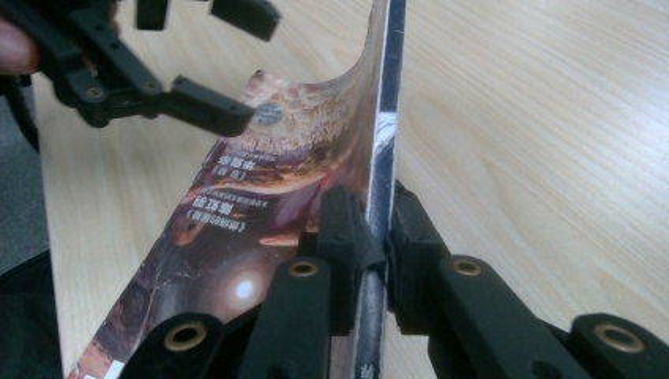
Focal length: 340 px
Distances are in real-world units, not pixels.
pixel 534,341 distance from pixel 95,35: 19 cm
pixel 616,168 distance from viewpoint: 20 cm
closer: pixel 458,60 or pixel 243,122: pixel 243,122
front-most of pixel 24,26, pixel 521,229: pixel 24,26
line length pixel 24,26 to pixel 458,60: 26 cm
